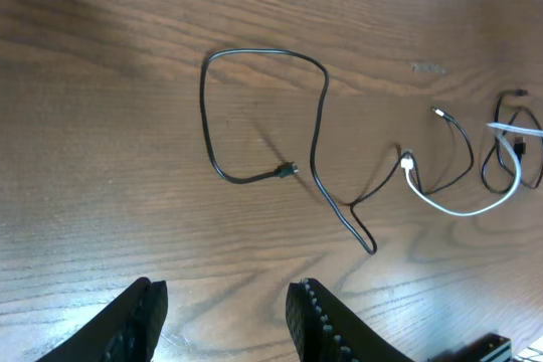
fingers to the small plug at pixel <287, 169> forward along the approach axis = 234 mm
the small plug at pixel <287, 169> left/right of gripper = Right
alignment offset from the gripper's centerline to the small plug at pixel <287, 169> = 60 mm right / 63 mm down
